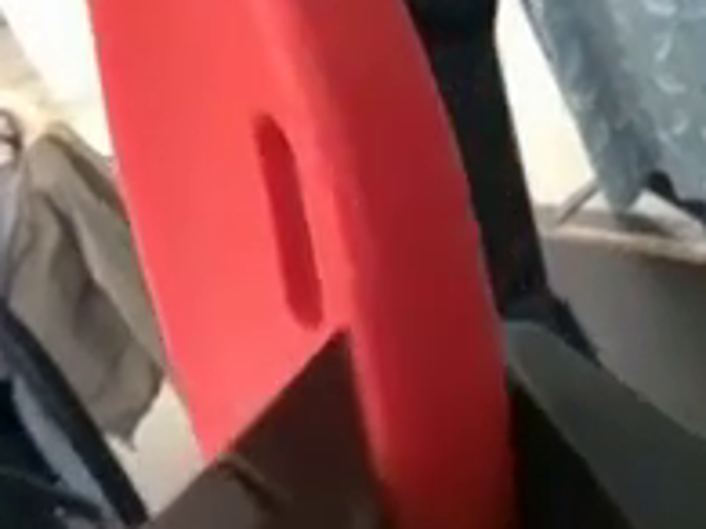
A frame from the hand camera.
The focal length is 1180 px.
Which is nearer in depth, point (617,121) or point (653,498)?
Point (653,498).
Tell me how far into the scene point (432,440) sits, measured from the camera. A rough figure will do.
3in.
How far away from the viewer does point (374,179) sit? A rough figure will do.
3in.
What's the camera's distance to point (407,121)? A rough figure will do.
3in.
